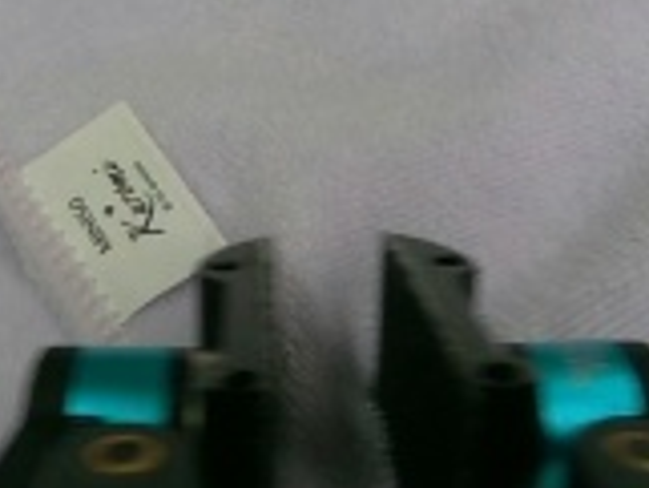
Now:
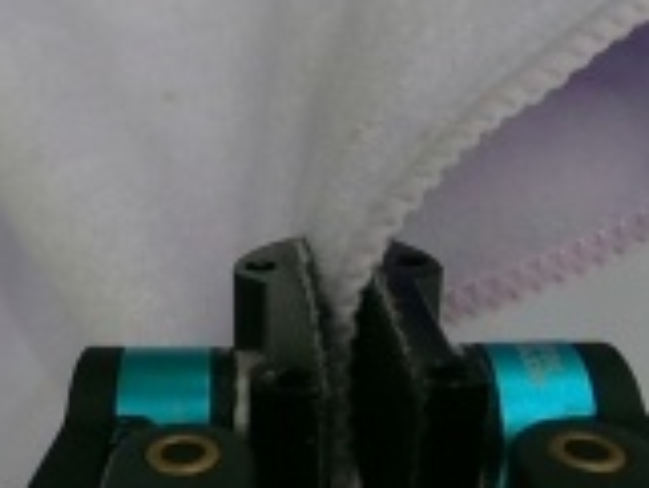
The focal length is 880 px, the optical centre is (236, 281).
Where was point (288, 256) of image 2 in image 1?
moved
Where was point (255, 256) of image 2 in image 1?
moved
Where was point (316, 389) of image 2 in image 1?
on the gripper
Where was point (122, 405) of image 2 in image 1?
on the gripper
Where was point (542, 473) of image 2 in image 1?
on the gripper
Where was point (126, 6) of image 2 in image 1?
out of view
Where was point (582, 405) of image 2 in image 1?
on the gripper
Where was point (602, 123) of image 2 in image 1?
out of view
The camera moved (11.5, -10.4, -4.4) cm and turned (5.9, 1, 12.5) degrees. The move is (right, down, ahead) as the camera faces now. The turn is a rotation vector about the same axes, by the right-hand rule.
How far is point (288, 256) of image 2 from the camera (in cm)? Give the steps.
In image 1: it moved, so can't triangulate
Depth by eye ≈ 11.6 cm
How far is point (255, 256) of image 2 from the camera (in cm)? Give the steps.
In image 1: it moved, so can't triangulate
Depth by eye ≈ 11.5 cm
